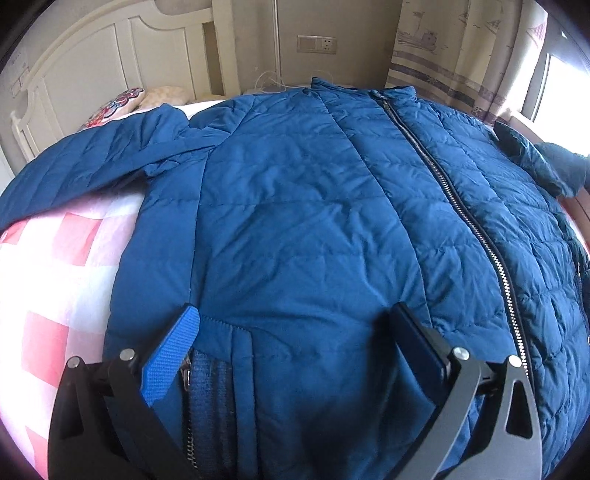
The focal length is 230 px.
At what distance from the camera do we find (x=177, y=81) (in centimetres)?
69.1

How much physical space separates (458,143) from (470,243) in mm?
172

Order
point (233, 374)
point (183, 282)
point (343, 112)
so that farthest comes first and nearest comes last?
point (343, 112) → point (183, 282) → point (233, 374)

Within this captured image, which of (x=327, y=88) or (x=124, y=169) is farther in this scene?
(x=327, y=88)

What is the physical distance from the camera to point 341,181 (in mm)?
150

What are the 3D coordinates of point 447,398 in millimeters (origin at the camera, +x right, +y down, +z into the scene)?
(44, 44, 43)

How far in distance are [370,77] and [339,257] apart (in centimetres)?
110.9

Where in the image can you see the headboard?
(110, 55)

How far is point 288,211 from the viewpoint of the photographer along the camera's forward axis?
13.3cm

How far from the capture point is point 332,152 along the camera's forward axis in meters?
0.175

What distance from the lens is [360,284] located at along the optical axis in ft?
0.345

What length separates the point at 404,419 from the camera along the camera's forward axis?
0.229ft

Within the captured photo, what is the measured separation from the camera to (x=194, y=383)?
0.262ft

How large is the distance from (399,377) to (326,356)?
0.037m

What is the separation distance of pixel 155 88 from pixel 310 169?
986 mm

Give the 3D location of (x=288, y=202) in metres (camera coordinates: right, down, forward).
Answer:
(-0.004, -0.026, 0.139)

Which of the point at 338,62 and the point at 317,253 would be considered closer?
the point at 317,253

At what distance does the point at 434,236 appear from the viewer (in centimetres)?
12.2
